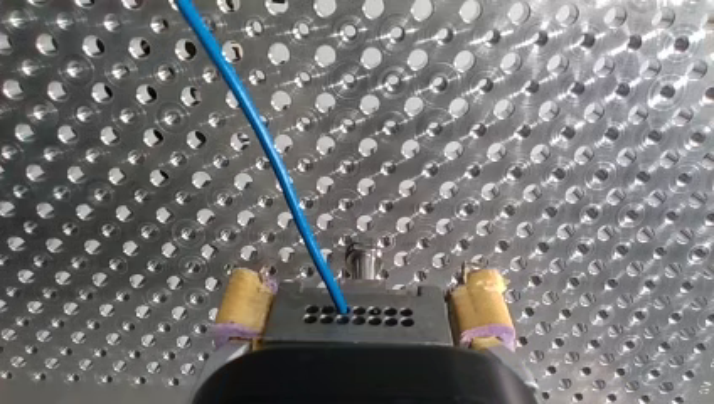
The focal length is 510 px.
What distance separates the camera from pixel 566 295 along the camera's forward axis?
10.71 inches

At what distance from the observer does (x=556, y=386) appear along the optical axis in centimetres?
30.0

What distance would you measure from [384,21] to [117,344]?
229 mm

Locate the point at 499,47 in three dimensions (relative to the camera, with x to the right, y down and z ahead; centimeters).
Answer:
(6.0, -7.2, 21.7)

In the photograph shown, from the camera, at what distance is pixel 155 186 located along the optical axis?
24.8cm

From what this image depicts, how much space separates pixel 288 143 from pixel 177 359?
149 mm

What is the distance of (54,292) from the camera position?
0.914 feet

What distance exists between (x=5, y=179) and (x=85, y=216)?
0.130ft

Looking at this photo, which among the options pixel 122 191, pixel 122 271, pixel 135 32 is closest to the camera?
pixel 135 32

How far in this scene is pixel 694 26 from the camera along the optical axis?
0.212 m

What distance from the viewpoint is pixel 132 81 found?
226 mm

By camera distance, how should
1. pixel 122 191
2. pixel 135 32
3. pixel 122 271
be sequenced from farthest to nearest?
1. pixel 122 271
2. pixel 122 191
3. pixel 135 32

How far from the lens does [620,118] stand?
0.230 metres

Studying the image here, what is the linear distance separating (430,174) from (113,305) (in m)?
0.186

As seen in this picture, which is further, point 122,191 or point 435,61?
point 122,191

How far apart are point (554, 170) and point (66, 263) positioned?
0.829 feet

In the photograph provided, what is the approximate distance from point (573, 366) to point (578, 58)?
173 mm

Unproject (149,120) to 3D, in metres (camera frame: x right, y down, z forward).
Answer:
(-0.096, -0.044, 0.234)

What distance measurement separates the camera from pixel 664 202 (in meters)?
0.248

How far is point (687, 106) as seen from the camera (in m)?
0.227

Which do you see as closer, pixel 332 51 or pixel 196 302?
pixel 332 51

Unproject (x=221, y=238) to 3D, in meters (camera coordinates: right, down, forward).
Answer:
(-0.071, 0.011, 0.261)
